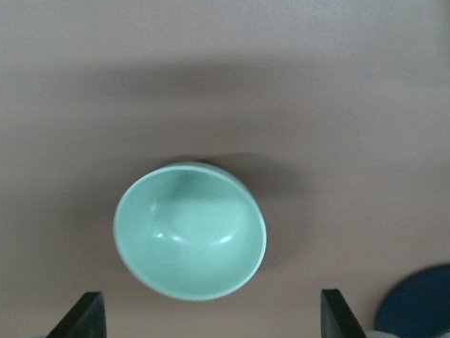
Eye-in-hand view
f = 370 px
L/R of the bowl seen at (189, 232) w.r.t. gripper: left
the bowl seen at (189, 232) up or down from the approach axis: down
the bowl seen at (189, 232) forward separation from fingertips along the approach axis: 0.208 metres
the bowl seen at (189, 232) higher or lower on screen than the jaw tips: higher
